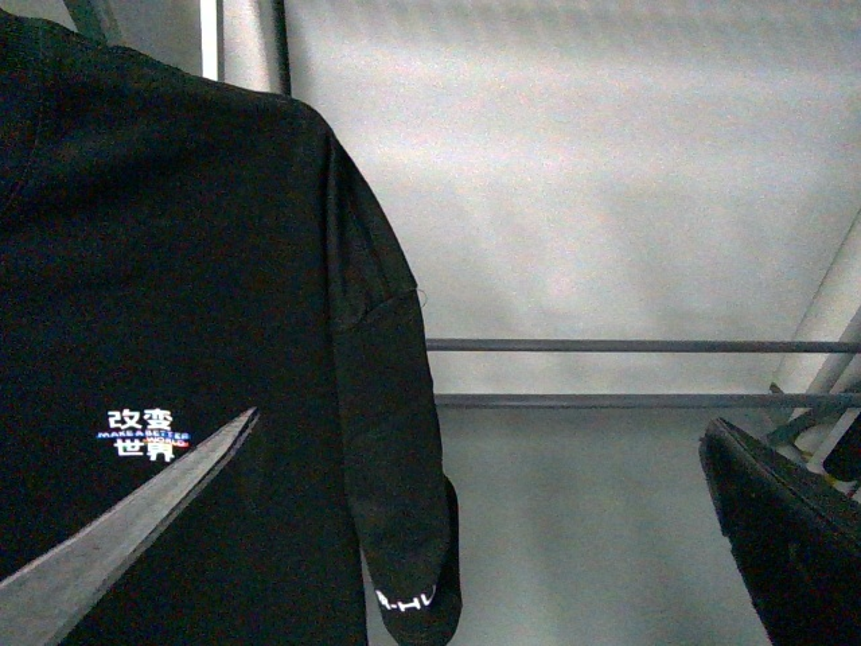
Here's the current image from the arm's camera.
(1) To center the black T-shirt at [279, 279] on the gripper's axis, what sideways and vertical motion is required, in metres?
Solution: 0.097 metres left; 0.062 metres down
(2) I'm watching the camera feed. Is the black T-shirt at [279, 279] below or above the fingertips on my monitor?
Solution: above
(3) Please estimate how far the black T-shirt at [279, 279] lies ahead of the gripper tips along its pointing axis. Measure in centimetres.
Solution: 20.4 centimetres
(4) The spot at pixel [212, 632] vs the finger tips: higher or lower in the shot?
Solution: lower
